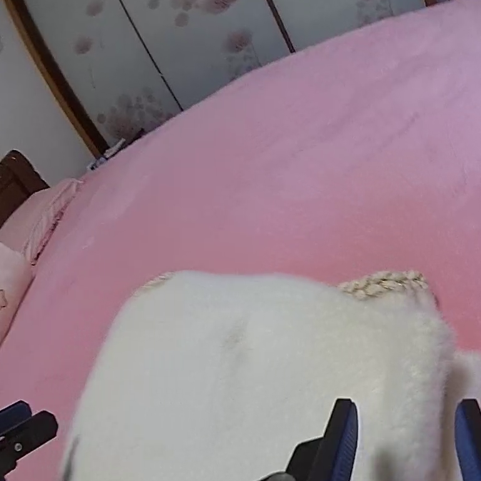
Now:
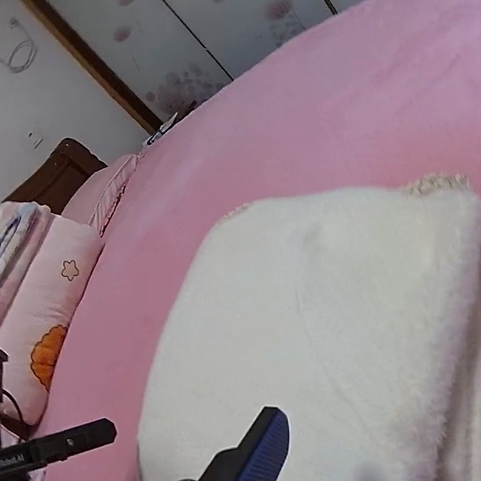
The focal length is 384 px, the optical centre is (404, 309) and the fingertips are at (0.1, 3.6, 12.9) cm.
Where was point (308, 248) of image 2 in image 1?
[230, 353]
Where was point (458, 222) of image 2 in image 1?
[415, 356]
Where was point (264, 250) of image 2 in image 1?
[182, 342]
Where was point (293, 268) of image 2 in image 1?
[213, 376]
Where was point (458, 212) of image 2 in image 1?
[414, 339]
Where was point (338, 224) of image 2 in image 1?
[267, 325]
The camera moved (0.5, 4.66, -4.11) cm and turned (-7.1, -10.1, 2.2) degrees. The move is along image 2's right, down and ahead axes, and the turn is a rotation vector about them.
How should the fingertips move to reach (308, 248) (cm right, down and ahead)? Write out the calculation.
Match in image 1: (230, 353)
Lens distortion: too large to triangulate
Estimated depth ≈ 27.2 cm
Right of the camera ≈ -7.1 cm
Down from the camera ≈ -4.5 cm
Offset = (right, down, depth) - fingertips = (-7.1, -4.5, 27.2) - (0.1, 3.6, 12.9) = (-7.2, -8.1, 14.3) cm
Would the fingertips close on that exact spot? no
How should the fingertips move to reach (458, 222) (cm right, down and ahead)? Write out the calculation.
Match in image 1: (415, 356)
Lens distortion: small
With the camera's turn undone = (415, 356) rotated by (7.1, 10.1, -2.2) degrees = (484, 307)
Shift in y = 307 - 222 = 85 px
Pixels from centre = 307 - 309 = -2 px
Depth = (focal length * move down - pixels from centre * move ahead) / shift = (384 * 4.66 - (-2) * (-4.11)) / 85 = (1789.44 - 8.22) / 85 = 1781.22 / 85 = 21.0 cm
Right of the camera ≈ 3.0 cm
Down from the camera ≈ -4.9 cm
Offset = (right, down, depth) - fingertips = (3.0, -4.9, 21.0) - (0.1, 3.6, 12.9) = (2.9, -8.5, 8.1) cm
Would the fingertips close on that exact spot? no
